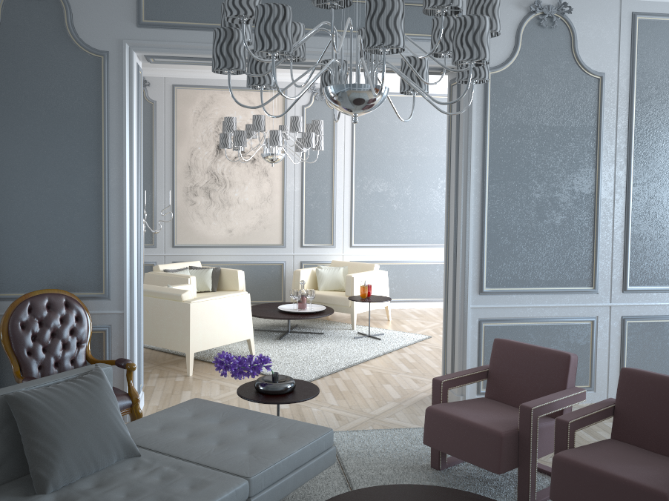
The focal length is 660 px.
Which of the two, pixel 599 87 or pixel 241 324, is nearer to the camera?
pixel 599 87

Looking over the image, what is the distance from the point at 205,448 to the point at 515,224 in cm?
253

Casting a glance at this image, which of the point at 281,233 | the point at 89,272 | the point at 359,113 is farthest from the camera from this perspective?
the point at 281,233

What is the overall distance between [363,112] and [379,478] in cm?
183

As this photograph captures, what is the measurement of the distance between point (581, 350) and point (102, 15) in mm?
3655

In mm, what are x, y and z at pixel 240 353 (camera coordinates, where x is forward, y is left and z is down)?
(5615, 798, 872)

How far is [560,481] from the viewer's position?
2.61m

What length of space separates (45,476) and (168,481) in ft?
1.32

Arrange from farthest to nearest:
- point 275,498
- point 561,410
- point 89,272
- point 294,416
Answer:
1. point 294,416
2. point 89,272
3. point 561,410
4. point 275,498

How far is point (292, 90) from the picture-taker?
24.7 feet

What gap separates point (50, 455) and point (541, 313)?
3.13m

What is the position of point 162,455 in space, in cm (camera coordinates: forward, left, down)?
(254, 66, 78)

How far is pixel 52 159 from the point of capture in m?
3.75

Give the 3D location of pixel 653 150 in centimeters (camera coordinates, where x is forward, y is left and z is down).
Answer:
(437, -211, -66)

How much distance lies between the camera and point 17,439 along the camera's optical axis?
7.60 ft

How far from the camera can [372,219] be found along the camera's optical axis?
7.82m

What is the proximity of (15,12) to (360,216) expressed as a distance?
475cm

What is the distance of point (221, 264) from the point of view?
24.8ft

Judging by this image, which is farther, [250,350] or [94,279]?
[250,350]

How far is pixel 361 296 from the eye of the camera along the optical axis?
20.6ft

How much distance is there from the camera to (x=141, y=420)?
9.55 feet

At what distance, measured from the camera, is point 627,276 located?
173 inches
